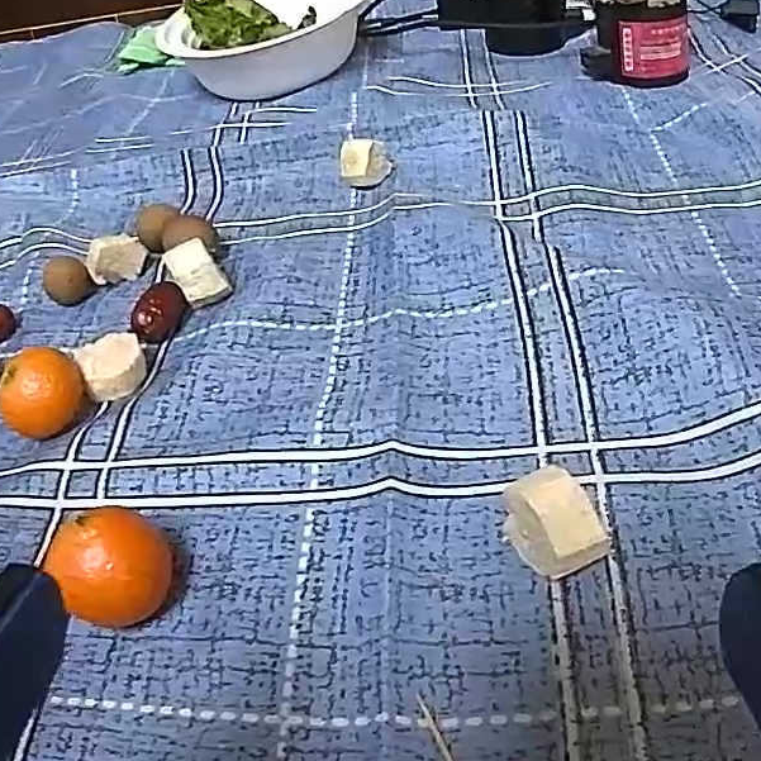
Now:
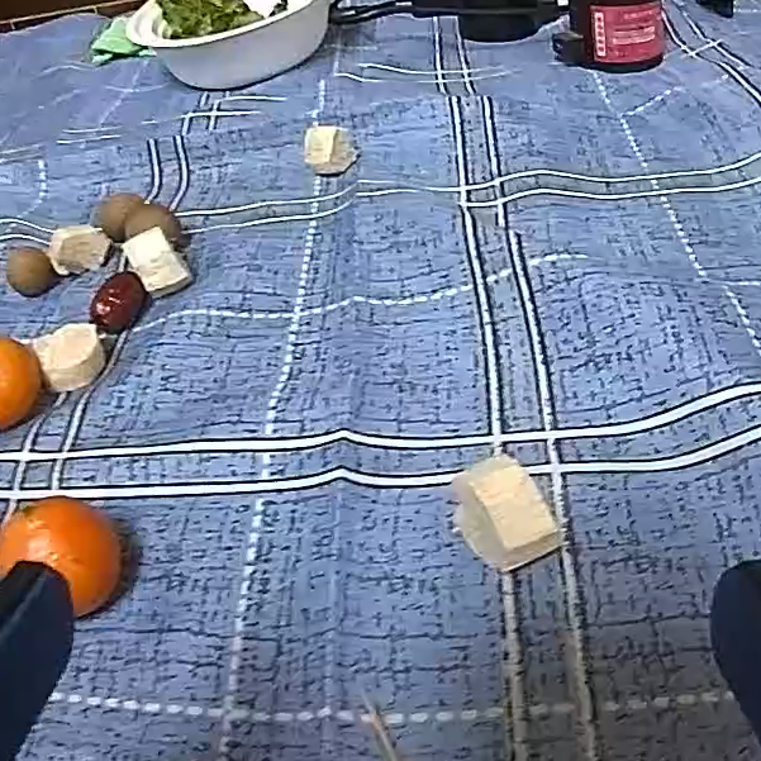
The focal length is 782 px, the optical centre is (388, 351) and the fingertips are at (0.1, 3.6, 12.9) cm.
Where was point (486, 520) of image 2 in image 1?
[537, 529]
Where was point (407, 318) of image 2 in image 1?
[448, 331]
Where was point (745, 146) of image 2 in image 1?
out of view
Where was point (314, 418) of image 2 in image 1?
[361, 429]
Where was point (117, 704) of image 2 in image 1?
[170, 712]
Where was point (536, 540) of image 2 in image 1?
[585, 548]
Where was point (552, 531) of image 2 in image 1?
[600, 539]
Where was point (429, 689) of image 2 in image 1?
[482, 694]
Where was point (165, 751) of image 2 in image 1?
[221, 757]
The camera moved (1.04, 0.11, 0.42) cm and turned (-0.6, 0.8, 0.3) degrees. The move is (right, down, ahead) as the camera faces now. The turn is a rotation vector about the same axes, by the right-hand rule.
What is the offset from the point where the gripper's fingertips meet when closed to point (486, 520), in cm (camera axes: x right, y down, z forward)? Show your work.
Same point in image 1: (537, 529)
Lens distortion: too large to triangulate
Depth by eye ≈ 17.0 cm
Right of the camera = (x - centre x) × depth / focal length = (486 - 388) × 17.0 / 782 = 2.1 cm
Down from the camera = (y - centre y) × depth / focal length = (520 - 351) × 17.0 / 782 = 3.7 cm
From the fingertips = (right, down, depth) - fingertips = (2.1, 3.7, 17.0) - (0.1, 3.6, 12.9) = (2.0, 0.1, 4.1) cm
Between the fingers? no
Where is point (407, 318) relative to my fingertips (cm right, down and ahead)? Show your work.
Same point in image 1: (448, 331)
Lens distortion: small
Without the rotation = (448, 331) rotated by (0.6, -0.8, -0.3) degrees = (437, 323)
Parallax in x = 437 - 407 = 30 px
Pixels from centre = 437 - 388 = 49 px
Depth = (focal length × move right - pixels from centre × move ahead) / parallax = (782 × 1.04 - 49 × 0.42) / 30 = (813.28 - 20.58) / 30 = 792.7 / 30 = 26.4 cm
Right of the camera = (x - centre x) × depth / focal length = (407 - 388) × 26.4 / 782 = 0.6 cm
Down from the camera = (y - centre y) × depth / focal length = (318 - 351) × 26.4 / 782 = -1.1 cm
From the fingertips = (right, down, depth) - fingertips = (0.6, -1.1, 26.4) - (0.1, 3.6, 12.9) = (0.5, -4.7, 13.5) cm
Between the fingers? no
